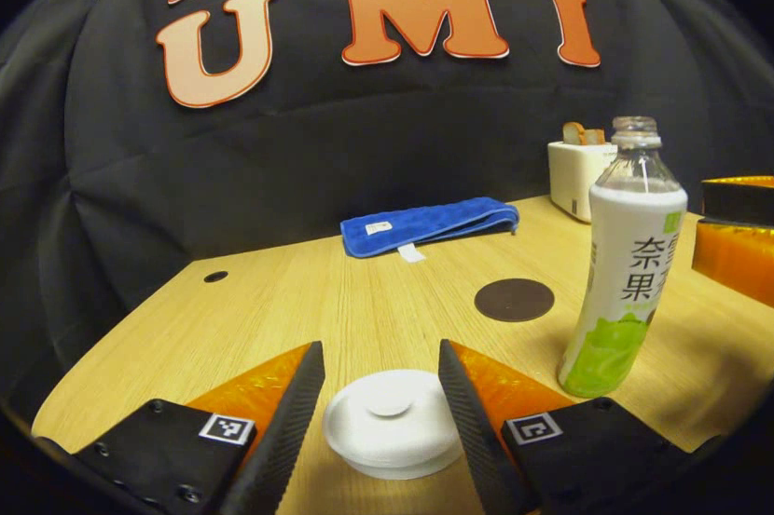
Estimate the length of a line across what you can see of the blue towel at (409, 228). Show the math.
Physical span ~ 35.8 cm
Opposite edges: (343, 240), (517, 209)
Span in the image = sqrt((517 - 343)**2 + (240 - 209)**2) = 177 px
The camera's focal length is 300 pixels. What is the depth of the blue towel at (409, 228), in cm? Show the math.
Depth = focal length * physical span / span in the image = 300 * 35.8 / 177 = 60.7 cm
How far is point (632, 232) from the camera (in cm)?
11.0
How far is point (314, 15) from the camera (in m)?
0.470
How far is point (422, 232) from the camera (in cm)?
57.7
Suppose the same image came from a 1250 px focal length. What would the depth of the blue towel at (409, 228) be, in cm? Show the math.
Depth = focal length * physical span / span in the image = 1250 * 35.8 / 177 = 252.8 cm
